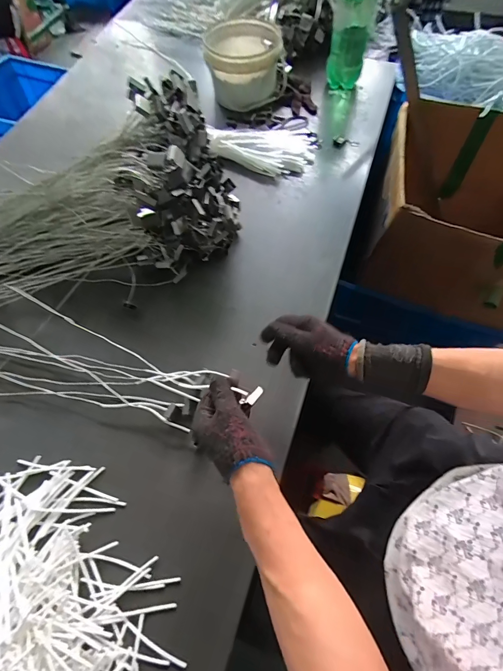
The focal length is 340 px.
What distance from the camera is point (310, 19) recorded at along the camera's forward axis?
111.0 cm

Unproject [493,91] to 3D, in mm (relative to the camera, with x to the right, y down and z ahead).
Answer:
(749, -753, 1048)

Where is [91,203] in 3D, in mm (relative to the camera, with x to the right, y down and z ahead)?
(-331, -273, 704)

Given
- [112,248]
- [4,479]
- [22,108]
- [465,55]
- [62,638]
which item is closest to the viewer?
[62,638]

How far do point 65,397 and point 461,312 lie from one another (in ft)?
3.437

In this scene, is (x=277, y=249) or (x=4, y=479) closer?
(x=4, y=479)

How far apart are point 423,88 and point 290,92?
44.1 cm

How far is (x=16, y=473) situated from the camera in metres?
0.552

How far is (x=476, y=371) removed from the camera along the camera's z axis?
0.419 meters

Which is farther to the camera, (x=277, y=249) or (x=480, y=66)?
(x=480, y=66)

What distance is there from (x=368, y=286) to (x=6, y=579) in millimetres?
1036

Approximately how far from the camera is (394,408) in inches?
25.32

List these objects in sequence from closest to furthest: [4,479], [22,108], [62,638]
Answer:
[62,638] → [4,479] → [22,108]

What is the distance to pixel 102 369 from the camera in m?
0.621

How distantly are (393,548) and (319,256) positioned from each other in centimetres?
53.9

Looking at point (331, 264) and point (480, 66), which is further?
point (480, 66)

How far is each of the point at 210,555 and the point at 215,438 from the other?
24.2 cm

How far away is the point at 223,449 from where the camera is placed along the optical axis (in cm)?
38.3

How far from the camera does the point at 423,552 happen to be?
1.233 feet

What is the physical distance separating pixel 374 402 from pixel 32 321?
69.4 cm

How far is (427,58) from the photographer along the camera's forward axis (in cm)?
111.7

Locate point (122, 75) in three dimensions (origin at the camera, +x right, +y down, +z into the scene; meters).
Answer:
(-0.439, -0.887, 1.166)

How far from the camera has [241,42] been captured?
1012 millimetres
